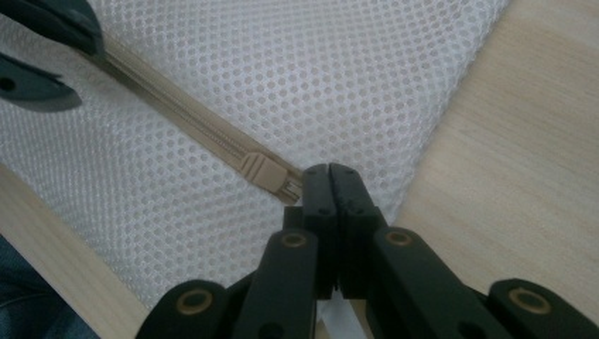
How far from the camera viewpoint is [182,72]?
5.15 inches

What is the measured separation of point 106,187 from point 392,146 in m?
0.117

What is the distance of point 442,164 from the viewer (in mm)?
109

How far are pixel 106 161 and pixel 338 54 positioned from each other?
107 millimetres

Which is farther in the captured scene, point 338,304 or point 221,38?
point 221,38

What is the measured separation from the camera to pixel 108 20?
140mm

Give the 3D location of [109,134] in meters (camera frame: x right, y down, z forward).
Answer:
(-0.082, -0.015, 0.132)

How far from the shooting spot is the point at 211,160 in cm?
11.2

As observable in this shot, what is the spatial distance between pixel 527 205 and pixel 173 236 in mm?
119

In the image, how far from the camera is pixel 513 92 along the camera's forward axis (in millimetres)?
108

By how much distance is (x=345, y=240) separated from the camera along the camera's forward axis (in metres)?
0.074

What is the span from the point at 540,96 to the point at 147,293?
15.5 centimetres

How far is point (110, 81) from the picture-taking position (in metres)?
0.138

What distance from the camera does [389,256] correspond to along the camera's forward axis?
2.45 inches

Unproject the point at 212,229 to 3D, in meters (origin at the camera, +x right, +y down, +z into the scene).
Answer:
(-0.028, 0.019, 0.099)

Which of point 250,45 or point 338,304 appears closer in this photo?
point 338,304

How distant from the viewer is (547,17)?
0.110m

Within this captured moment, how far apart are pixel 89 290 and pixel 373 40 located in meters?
0.153

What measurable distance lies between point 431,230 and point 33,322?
0.879 ft

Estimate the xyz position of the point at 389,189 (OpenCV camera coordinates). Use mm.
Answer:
(27, 6, 93)
